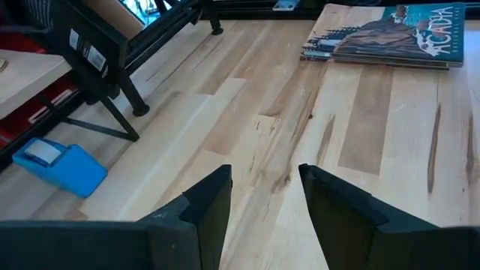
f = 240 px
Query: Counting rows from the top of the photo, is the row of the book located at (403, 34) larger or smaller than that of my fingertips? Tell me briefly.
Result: The row number is smaller for the book located at (403, 34).
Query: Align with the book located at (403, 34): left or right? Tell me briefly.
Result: With respect to the fingers, the book located at (403, 34) is located on the right.
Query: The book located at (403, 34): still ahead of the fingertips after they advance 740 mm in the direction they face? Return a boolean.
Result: false
